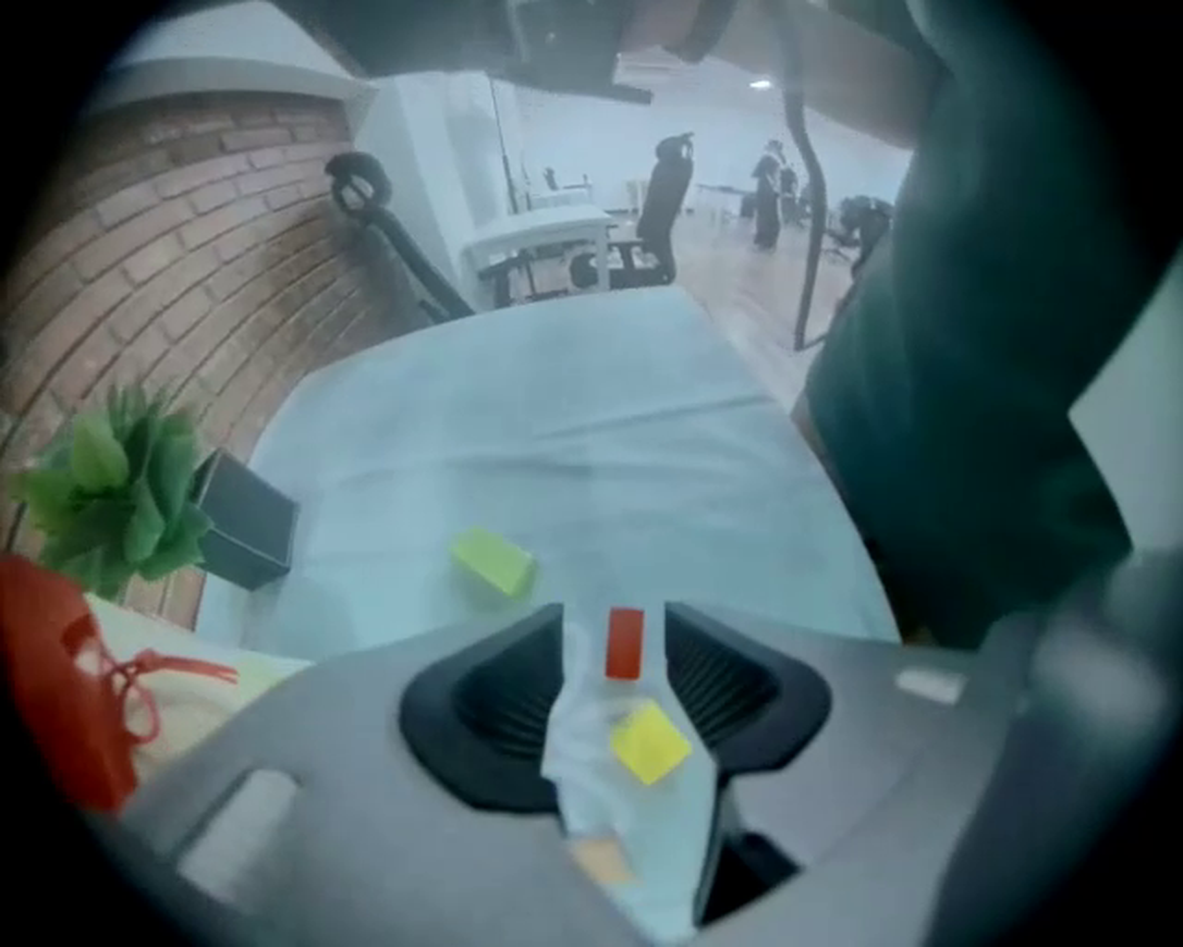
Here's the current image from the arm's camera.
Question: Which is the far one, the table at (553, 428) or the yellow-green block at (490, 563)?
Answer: the table

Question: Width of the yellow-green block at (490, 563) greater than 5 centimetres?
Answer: no

